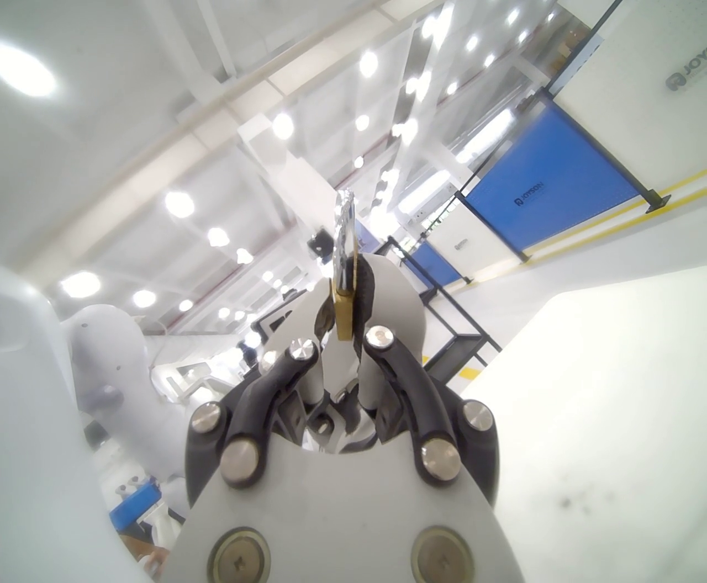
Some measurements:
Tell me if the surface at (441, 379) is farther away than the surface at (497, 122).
no
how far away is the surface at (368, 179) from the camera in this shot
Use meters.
~6.12 meters
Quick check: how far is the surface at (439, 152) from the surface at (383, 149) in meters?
~1.44 meters
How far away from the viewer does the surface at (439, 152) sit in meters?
~6.16 meters
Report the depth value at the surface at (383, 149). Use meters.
~5.80 meters
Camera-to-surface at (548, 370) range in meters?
~0.44 meters
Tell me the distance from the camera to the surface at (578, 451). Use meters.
~0.29 meters
